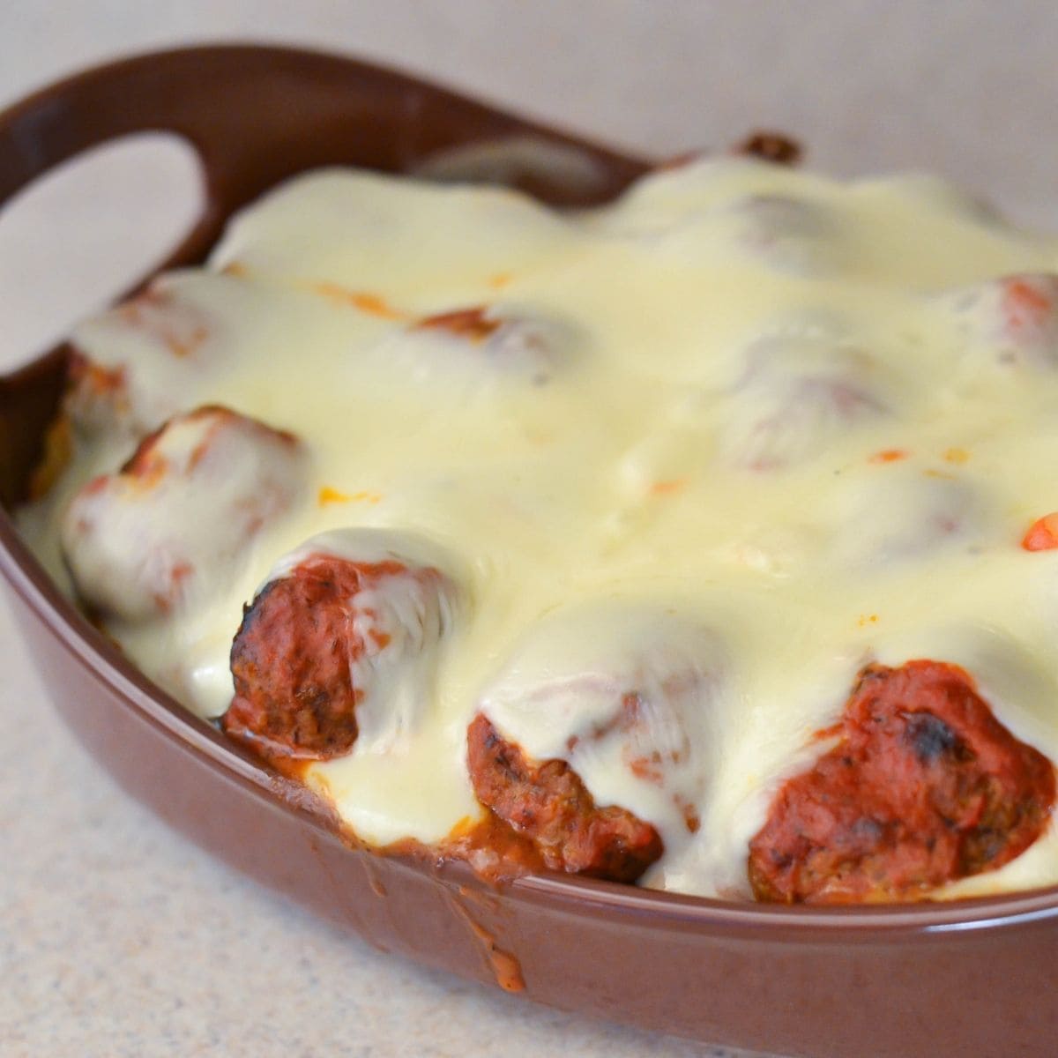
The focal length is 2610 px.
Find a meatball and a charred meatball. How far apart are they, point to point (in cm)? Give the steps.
Meatball: at (603, 733), depth ≈ 38.6 cm
Charred meatball: at (335, 654), depth ≈ 40.6 cm
Offset across the image ≈ 4.2 cm
Depth offset = 40.6 − 38.6 = 2.0 cm
Total distance = √(offset across the image² + depth offset²) = √(4.2² + 2.0²) = 4.7 cm
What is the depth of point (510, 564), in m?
0.42
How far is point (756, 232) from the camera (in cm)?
47.8
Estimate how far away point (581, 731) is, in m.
0.39
